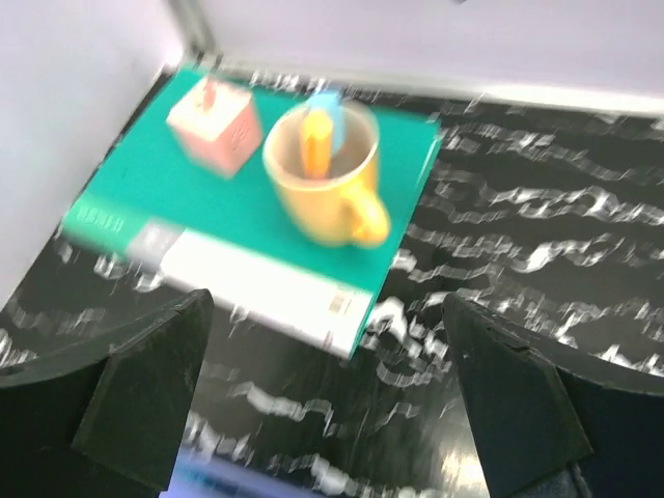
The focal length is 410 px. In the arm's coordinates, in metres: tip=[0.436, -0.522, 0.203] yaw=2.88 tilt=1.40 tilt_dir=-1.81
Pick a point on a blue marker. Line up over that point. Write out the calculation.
Blue marker: pixel (328, 99)
Spot straight below the gripper: (363, 400)
Gap right in the picture ~ -0.011 m
Gap up in the picture ~ 0.184 m
Picture right, in the arm's axes = (cos(yaw), sin(yaw)) = (cos(2.88), sin(2.88)) = (-0.966, 0.259)
Picture up, in the arm's axes = (-sin(yaw), cos(yaw)) = (-0.259, -0.966)
Move = gap right * picture right + gap up * picture up = -0.011 * (-0.966, 0.259) + 0.184 * (-0.259, -0.966) = (-0.037, -0.181) m
Goal = tip + move = (0.436, -0.522) + (-0.037, -0.181) = (0.399, -0.703) m
Distance to move = sqrt((-0.037)**2 + (-0.181)**2) = 0.185 m
Lined up already (within 0.02 m)? 0.185 >= 0.02, so no
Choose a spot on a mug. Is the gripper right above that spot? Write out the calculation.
Mug: pixel (339, 210)
Spot straight below the gripper: (363, 400)
Gap right in the picture ~ -0.009 m
Gap up in the picture ~ 0.122 m
Picture right, in the arm's axes = (cos(yaw), sin(yaw)) = (cos(2.88), sin(2.88)) = (-0.966, 0.259)
Picture up, in the arm's axes = (-sin(yaw), cos(yaw)) = (-0.259, -0.966)
Move = gap right * picture right + gap up * picture up = -0.009 * (-0.966, 0.259) + 0.122 * (-0.259, -0.966) = (-0.023, -0.120) m
Goal = tip + move = (0.436, -0.522) + (-0.023, -0.120) = (0.413, -0.642) m
Distance to move = sqrt((-0.023)**2 + (-0.120)**2) = 0.122 m
Lined up (within 0.02 m)? 0.122 >= 0.02, so no
